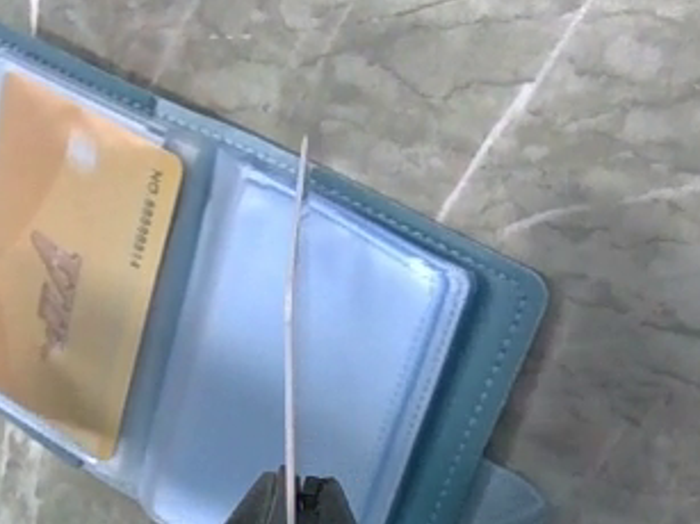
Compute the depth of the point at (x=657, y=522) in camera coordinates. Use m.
0.183 meters
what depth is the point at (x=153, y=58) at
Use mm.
236 millimeters
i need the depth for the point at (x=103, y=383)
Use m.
0.242 meters
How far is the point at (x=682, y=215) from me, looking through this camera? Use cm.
17.3 centimeters
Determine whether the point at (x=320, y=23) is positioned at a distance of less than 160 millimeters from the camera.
No
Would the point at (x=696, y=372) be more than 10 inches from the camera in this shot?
No
